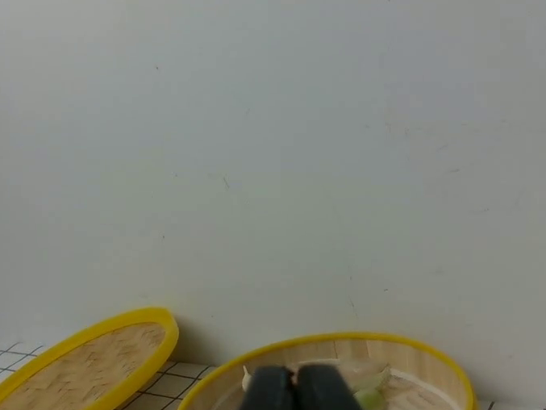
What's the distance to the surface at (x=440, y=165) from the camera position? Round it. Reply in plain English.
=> 66 cm.
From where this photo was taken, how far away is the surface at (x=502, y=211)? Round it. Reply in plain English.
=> It's roughly 65 cm from the lens.
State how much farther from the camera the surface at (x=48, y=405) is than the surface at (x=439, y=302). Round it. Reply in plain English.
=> Roughly 12 cm.
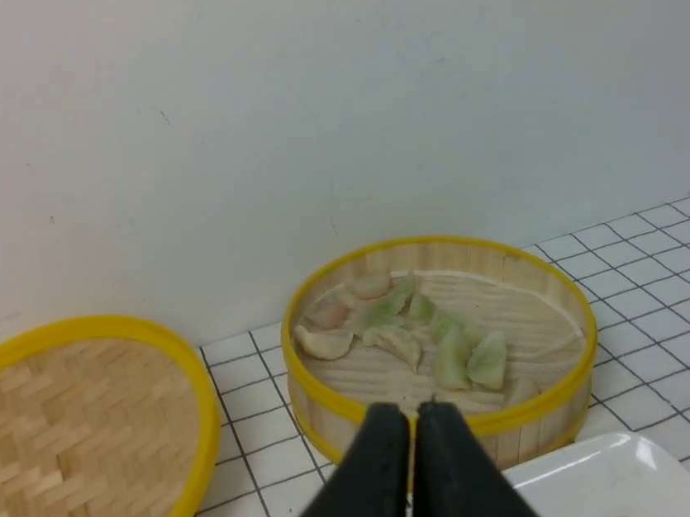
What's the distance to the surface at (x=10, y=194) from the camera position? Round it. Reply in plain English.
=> 58 cm.
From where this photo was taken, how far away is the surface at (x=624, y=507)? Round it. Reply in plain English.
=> It's roughly 51 cm from the lens.
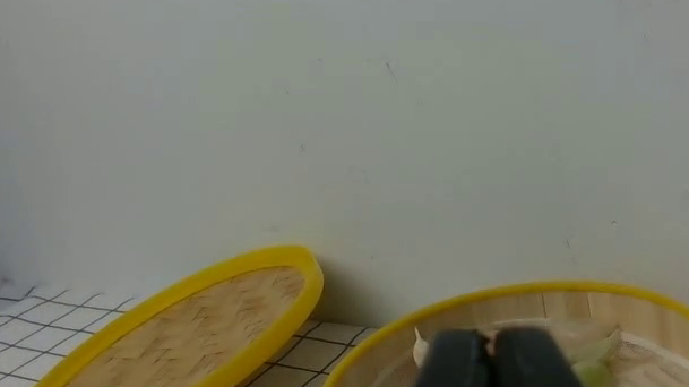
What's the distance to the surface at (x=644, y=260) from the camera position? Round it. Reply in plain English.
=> 72 cm.
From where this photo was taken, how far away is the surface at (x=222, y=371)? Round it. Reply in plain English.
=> It's roughly 72 cm from the lens.
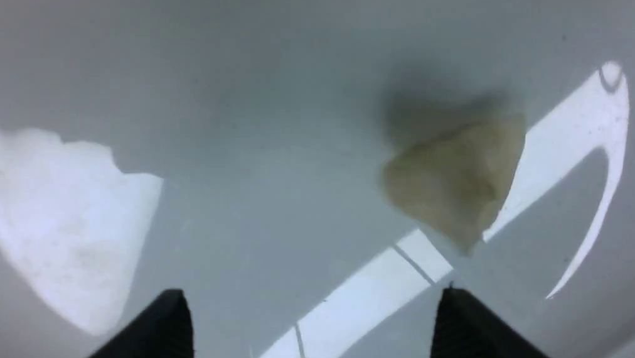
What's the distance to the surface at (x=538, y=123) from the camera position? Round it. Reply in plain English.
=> 18 cm.
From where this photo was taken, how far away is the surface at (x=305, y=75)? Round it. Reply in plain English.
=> It's roughly 16 cm from the lens.
